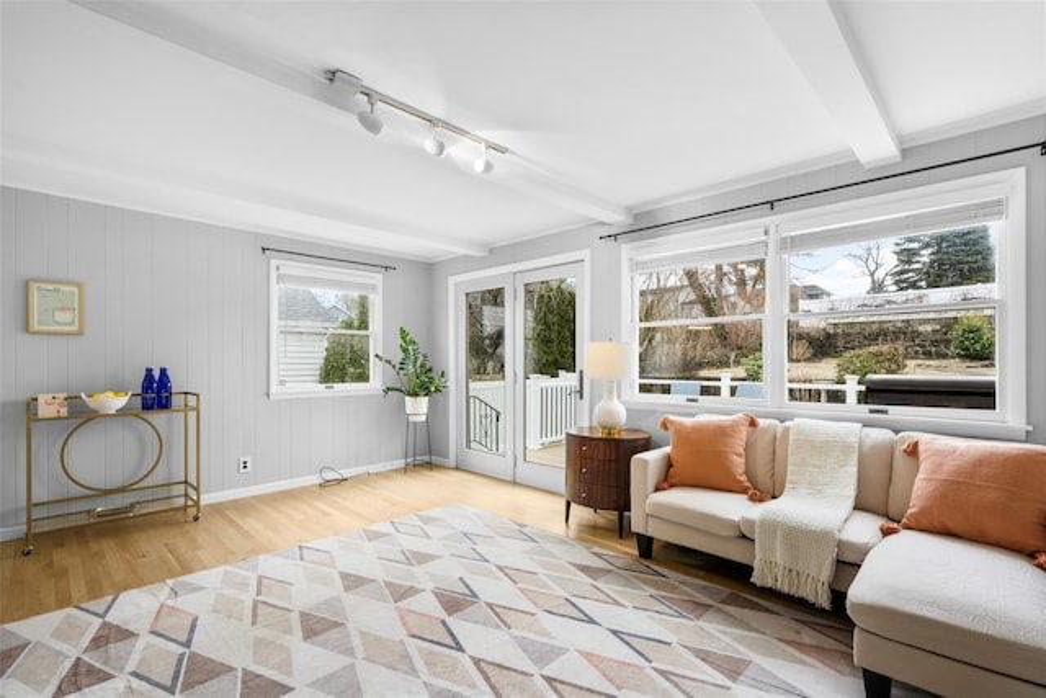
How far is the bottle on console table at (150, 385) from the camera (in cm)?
374.6
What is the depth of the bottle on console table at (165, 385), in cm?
381.6
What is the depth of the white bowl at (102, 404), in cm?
344.4
